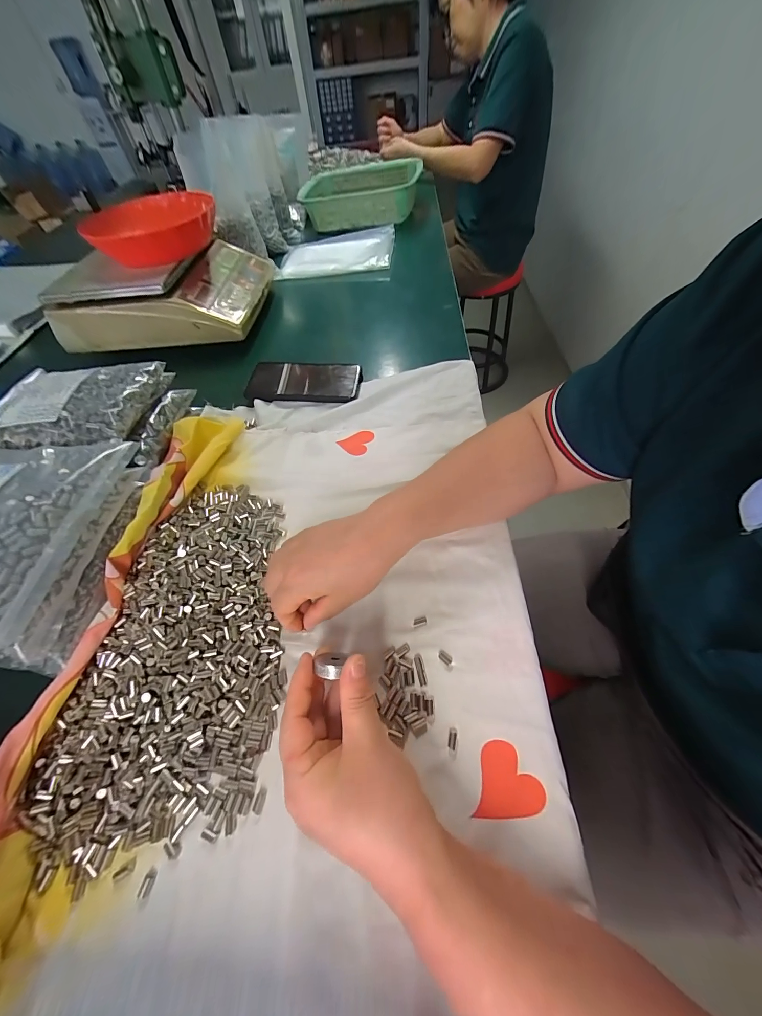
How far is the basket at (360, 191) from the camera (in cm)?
85.8
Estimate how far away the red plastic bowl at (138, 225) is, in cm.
57.7
